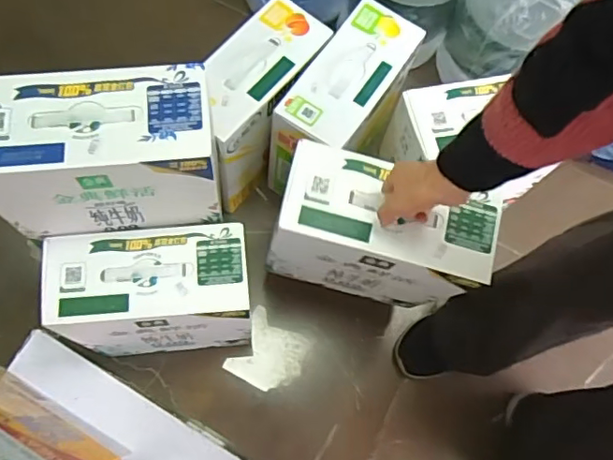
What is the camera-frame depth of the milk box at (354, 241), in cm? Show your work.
Edge pixels: (281, 205), (494, 261)
Actual span across the view ≈ 31.2 cm
Span in pixels = √((494 − 281)² + (261 − 205)²) = 220 px
Focal length ≈ 550 px
Depth = focal length × actual span ÷ span in pixels = 550 × 31.2 ÷ 220 = 78.0 cm
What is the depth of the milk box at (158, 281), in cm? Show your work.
Edge pixels: (40, 301), (248, 283)
Actual span across the view ≈ 32.9 cm
Span in pixels = √((248 − 40)² + (301 − 283)²) = 209 px
Depth = focal length × actual span ÷ span in pixels = 550 × 32.9 ÷ 209 = 86.6 cm
